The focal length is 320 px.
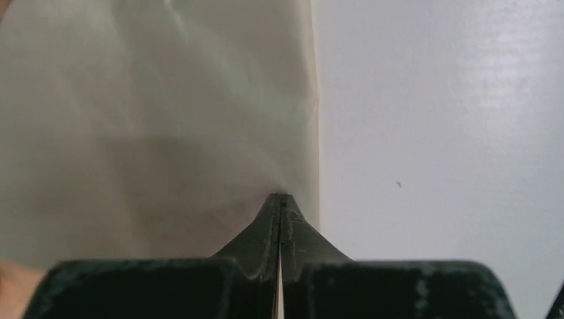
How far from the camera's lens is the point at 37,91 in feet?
0.533

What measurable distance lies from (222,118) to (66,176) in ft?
0.365

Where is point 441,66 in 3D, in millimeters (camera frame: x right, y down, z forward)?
(59, -35, 119)

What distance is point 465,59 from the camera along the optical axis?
0.381 feet

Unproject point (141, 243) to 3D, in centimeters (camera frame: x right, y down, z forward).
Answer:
(-9.0, 5.4, 20.6)

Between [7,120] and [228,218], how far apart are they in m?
0.128

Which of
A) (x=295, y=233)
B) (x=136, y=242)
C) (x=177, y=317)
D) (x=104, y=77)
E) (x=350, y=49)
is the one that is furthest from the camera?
(x=136, y=242)

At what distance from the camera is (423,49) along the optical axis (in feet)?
0.385

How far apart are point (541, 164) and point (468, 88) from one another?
4.7 centimetres

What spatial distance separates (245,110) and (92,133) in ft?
0.298

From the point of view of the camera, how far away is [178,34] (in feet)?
0.422

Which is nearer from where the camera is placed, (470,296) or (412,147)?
(470,296)

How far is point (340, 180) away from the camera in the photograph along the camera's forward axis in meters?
0.157

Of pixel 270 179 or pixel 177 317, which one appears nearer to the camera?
pixel 177 317

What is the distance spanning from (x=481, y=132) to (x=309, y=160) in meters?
0.072

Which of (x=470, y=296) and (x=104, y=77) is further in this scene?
(x=104, y=77)

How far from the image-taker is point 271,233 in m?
0.098

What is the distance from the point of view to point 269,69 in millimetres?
131

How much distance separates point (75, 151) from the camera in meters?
0.180

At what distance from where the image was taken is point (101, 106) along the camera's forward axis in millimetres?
160

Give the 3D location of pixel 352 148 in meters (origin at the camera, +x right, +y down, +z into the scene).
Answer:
(0.032, -0.005, 0.146)

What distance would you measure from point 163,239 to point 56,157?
0.077 meters

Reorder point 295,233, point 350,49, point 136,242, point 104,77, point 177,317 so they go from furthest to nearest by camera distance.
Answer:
point 136,242 > point 104,77 > point 350,49 > point 295,233 > point 177,317
